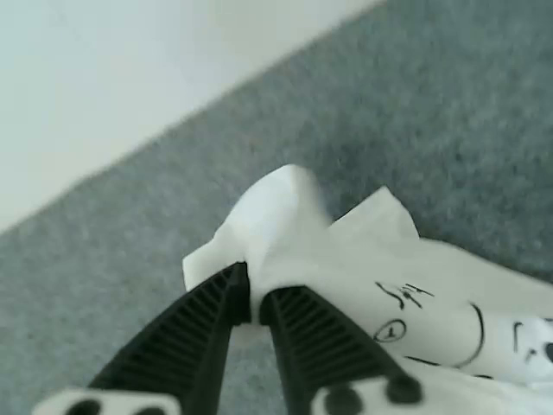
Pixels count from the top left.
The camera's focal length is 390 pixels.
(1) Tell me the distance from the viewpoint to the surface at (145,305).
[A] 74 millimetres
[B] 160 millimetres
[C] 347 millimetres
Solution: C
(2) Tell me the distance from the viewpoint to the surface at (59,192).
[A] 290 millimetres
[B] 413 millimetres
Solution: B
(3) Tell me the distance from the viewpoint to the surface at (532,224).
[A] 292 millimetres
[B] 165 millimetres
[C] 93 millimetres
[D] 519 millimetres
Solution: A
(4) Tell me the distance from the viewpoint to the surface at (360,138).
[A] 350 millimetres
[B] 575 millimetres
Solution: A
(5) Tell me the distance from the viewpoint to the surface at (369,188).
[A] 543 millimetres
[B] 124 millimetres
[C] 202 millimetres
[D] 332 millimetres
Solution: D
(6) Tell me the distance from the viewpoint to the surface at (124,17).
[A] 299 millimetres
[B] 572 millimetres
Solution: A
